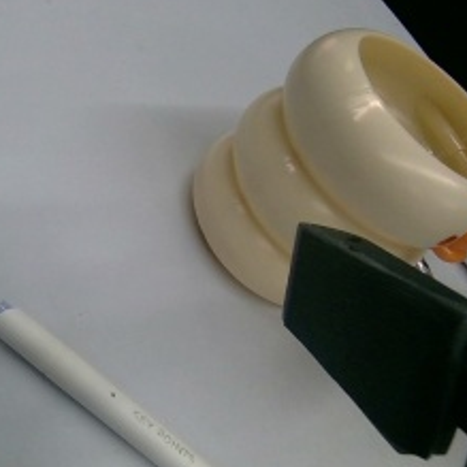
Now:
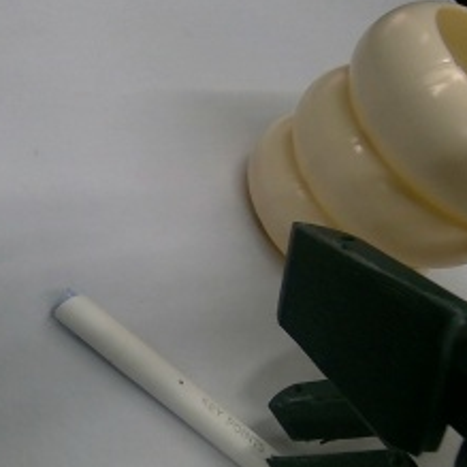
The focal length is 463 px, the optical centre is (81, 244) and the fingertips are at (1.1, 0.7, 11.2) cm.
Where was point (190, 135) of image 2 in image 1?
[138, 150]
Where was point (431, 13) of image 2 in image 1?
[356, 41]
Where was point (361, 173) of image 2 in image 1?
[293, 191]
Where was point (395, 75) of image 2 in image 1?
[321, 99]
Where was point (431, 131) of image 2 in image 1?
[353, 153]
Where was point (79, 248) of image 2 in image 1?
[19, 260]
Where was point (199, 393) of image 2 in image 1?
[131, 405]
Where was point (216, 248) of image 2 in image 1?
[159, 262]
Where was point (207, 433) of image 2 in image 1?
[139, 446]
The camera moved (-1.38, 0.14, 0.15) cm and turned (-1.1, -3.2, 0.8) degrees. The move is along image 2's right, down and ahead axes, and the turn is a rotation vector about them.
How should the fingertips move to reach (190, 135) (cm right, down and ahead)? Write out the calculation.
Same point in image 1: (138, 150)
Lens distortion: small
With the camera's turn undone = (138, 150) rotated by (1.1, 3.2, -0.8) degrees = (163, 139)
Shift in x = 163 - 190 = -27 px
Pixels from centre = 163 - 81 = 82 px
Depth = (focal length · move right - pixels from centre · move ahead) / shift = (463 · (-1.38) - 82 · 0.15) / (-27) = (-638.94 - 12.3) / (-27) = -651.24 / (-27) = 24.1 cm
Right of the camera = (x - centre x) · depth / focal length = (190 - 81) · 24.1 / 463 = 5.7 cm
Down from the camera = (y - centre y) · depth / focal length = (135 - 244) · 24.1 / 463 = -5.7 cm
From the fingertips = (right, down, depth) - fingertips = (5.7, -5.7, 24.1) - (1.1, 0.7, 11.2) = (4.6, -6.4, 12.9) cm
Would closing now pinch that exact spot? no
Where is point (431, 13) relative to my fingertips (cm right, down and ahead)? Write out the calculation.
Same point in image 1: (356, 41)
Lens distortion: small
With the camera's turn undone = (356, 41) rotated by (1.1, 3.2, -0.8) degrees = (392, 19)
Shift in x = 392 - 431 = -39 px
Pixels from centre = 392 - 81 = 311 px
Depth = (focal length · move right - pixels from centre · move ahead) / shift = (463 · (-1.38) - 311 · 0.15) / (-39) = (-638.94 - 46.65) / (-39) = -685.59 / (-39) = 17.6 cm
Right of the camera ≈ 13.5 cm
Down from the camera ≈ -8.9 cm
From the fingertips = (right, down, depth) - fingertips = (13.5, -8.9, 17.6) - (1.1, 0.7, 11.2) = (12.4, -9.6, 6.4) cm
Would closing now pinch that exact spot? no
